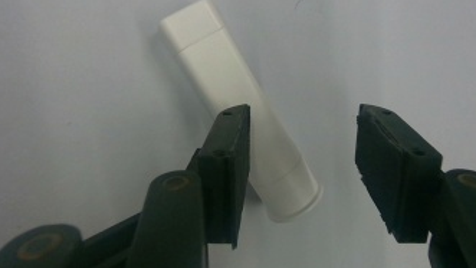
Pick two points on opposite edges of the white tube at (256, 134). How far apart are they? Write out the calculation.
Real size: about 8.3 cm
Edges: (182, 9), (302, 212)
Apparent size = sqrt((302 - 182)^2 + (212 - 9)^2) = 236 px
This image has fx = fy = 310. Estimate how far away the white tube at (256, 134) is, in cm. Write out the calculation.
Distance = focal length * real size / apparent size = 310 * 8.3 / 236 = 10.9 cm
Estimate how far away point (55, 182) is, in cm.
11.3
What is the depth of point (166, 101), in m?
0.125
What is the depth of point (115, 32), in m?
0.115
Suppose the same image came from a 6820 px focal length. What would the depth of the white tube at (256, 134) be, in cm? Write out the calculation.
Distance = focal length * real size / apparent size = 6820 * 8.3 / 236 = 239.9 cm
